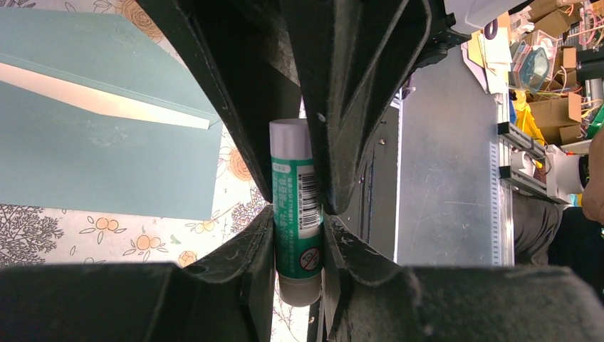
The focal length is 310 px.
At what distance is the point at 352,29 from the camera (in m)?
0.077

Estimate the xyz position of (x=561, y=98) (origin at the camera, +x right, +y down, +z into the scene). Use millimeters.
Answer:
(2252, -660, 2642)

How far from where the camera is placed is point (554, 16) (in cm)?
259.5

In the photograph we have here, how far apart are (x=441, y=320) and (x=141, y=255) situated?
293 mm

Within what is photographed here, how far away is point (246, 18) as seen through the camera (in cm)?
10.8

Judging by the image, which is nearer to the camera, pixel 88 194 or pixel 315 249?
pixel 315 249

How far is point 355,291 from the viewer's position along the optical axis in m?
0.054

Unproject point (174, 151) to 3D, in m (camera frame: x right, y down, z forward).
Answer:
(-0.124, -0.022, 0.295)

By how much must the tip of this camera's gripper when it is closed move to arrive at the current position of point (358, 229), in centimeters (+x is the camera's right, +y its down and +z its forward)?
(7.9, 5.9, 28.0)

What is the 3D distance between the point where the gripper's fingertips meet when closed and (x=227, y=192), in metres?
0.191

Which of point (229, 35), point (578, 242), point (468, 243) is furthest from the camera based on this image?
point (578, 242)

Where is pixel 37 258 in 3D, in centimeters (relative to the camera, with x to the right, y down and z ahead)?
(-20.1, 6.3, 22.9)

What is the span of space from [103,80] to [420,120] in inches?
18.84

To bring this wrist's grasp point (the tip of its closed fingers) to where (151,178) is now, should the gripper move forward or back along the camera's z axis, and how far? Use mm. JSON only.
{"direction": "forward", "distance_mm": 131}

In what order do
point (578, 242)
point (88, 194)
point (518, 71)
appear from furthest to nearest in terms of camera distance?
point (518, 71) > point (578, 242) > point (88, 194)

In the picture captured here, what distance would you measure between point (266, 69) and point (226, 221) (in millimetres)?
229

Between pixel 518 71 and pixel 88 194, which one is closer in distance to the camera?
pixel 88 194

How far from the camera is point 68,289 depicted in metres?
0.032

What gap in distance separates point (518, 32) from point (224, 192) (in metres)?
3.049

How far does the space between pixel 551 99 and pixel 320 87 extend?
3515 millimetres

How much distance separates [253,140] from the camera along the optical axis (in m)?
0.117

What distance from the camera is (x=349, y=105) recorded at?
0.086m

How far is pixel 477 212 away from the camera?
64.3cm

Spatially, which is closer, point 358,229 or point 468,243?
point 358,229

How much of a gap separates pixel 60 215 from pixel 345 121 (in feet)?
0.847

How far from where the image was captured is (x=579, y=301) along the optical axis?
31mm

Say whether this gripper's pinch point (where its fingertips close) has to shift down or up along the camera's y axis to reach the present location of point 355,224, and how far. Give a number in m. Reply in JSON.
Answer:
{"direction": "down", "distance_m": 0.051}
